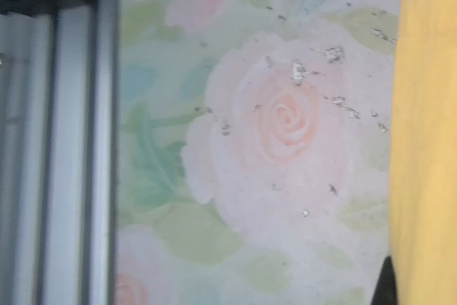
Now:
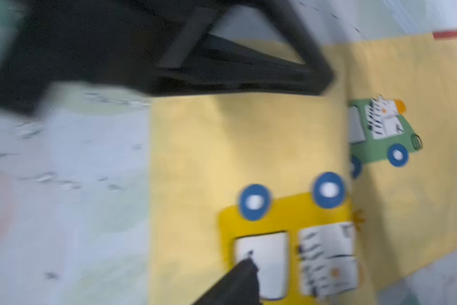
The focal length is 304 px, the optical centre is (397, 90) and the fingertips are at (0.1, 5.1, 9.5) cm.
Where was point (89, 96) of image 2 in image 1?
[375, 32]
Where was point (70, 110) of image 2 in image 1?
[360, 42]
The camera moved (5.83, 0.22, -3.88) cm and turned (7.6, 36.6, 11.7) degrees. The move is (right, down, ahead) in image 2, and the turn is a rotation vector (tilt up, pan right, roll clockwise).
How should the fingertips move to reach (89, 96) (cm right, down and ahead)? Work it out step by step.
In image 1: (375, 32)
Lens distortion: small
Without the rotation = (375, 32) rotated by (-7.6, -36.6, -11.7) degrees = (127, 94)
Disparity in x = 127 - 89 = 38 px
Pixels from centre = 127 - 397 = -270 px
Depth = (focal length * move right - pixels from centre * move ahead) / disparity = (304 * 5.83 - (-270) * (-3.88)) / 38 = (1772.32 - 1047.6) / 38 = 724.72 / 38 = 19.1 cm
Right of the camera: about -19.5 cm
Down from the camera: about 0.3 cm
Offset = (right, down, depth) - fingertips = (-19.5, 0.3, 19.1) - (0.1, 5.1, 9.5) = (-19.6, -4.8, 9.6) cm
Is that point where the fingertips would close? no
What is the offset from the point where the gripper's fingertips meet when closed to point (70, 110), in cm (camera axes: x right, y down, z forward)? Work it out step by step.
In image 1: (360, 42)
Lens distortion: small, but non-square pixels can throw off triangulation
Depth by eye: about 18.4 cm
Right of the camera: about -19.9 cm
Down from the camera: about 1.1 cm
Offset = (right, down, depth) - fingertips = (-19.9, 1.1, 18.4) - (0.1, 5.1, 9.5) = (-20.0, -4.0, 8.9) cm
Is that point where the fingertips would close? no
